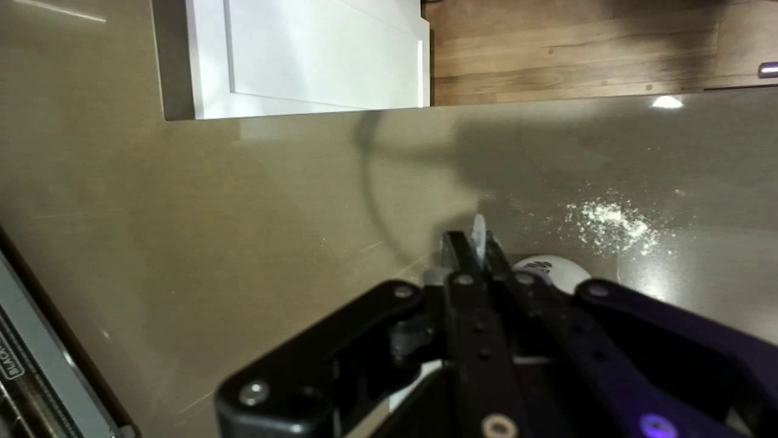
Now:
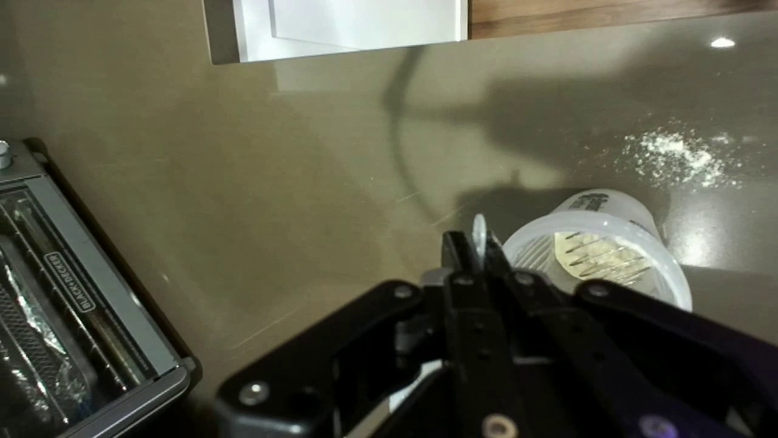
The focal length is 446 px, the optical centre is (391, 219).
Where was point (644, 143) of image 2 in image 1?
[585, 212]
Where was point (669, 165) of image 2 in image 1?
[609, 233]
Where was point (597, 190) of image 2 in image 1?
[542, 257]
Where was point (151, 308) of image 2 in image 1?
[88, 370]
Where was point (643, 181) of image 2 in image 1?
[586, 249]
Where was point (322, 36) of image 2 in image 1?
[282, 91]
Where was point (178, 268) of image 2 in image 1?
[121, 327]
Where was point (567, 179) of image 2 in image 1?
[514, 245]
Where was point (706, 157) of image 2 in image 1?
[643, 227]
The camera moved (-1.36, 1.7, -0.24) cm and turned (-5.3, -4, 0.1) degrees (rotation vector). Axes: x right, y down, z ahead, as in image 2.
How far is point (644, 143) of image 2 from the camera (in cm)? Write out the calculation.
Match in image 1: (585, 212)
Lens distortion: small
With the camera's turn undone = (585, 212) rotated by (5.3, 4, -0.1) degrees = (625, 169)
Disparity in y = 169 − 143 = 26 px
Pixels from centre = 169 − 219 = -50 px
Depth = (focal length × move down − pixels from centre × move ahead) / disparity = (446 × 1.7 − (-50) × (-0.24)) / 26 = (758.2 − 12) / 26 = 746.2 / 26 = 28.7 cm
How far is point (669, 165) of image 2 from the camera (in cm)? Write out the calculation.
Match in image 1: (609, 233)
Lens distortion: small
With the camera's turn undone = (609, 233) rotated by (5.3, 4, -0.1) degrees = (649, 191)
Disparity in y = 191 − 165 = 26 px
Pixels from centre = 191 − 219 = -28 px
Depth = (focal length × move down − pixels from centre × move ahead) / disparity = (446 × 1.7 − (-28) × (-0.24)) / 26 = (758.2 − 6.72) / 26 = 751.48 / 26 = 28.9 cm
